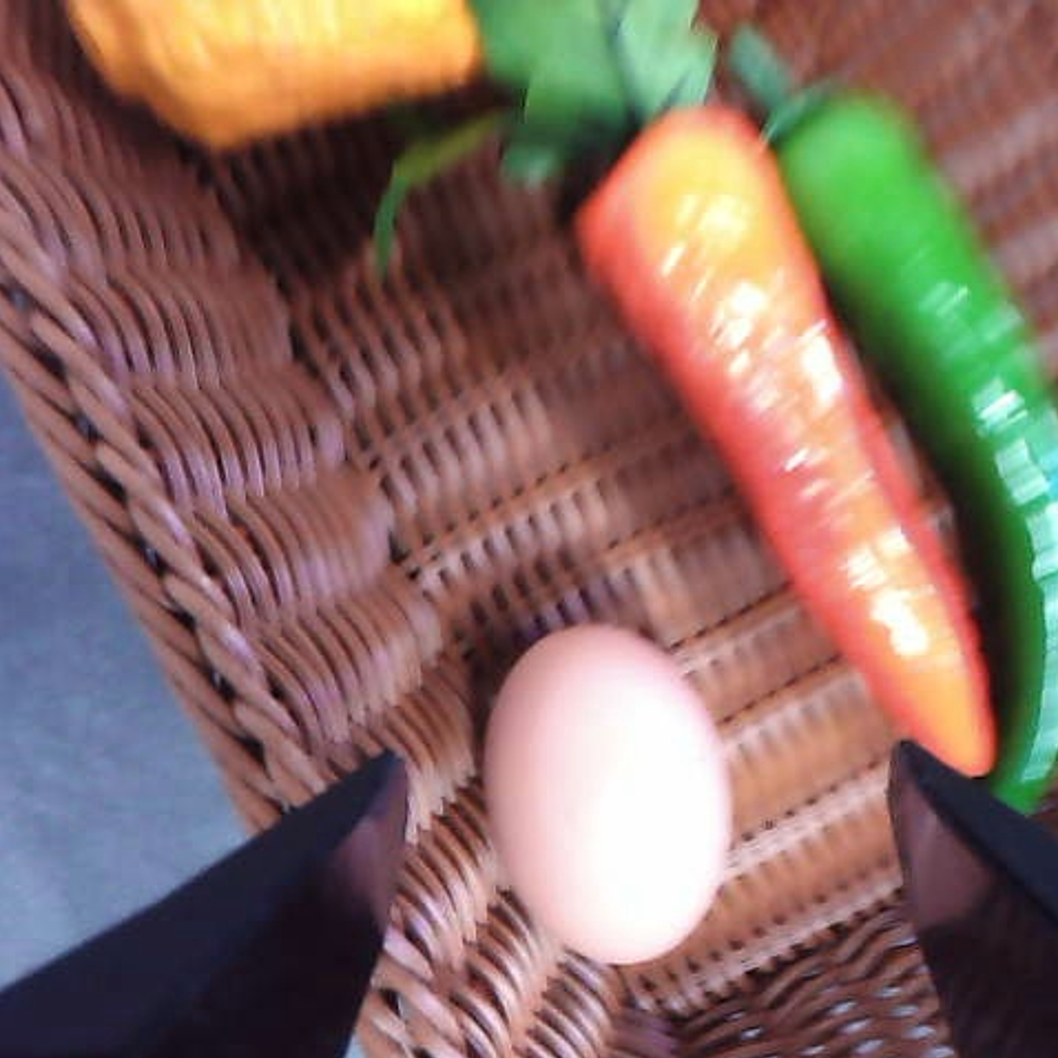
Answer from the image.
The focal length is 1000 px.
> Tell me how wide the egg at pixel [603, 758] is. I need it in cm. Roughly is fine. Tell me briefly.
4 cm, roughly.
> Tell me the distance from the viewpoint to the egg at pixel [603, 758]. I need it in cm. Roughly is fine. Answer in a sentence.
The depth is 17 cm.
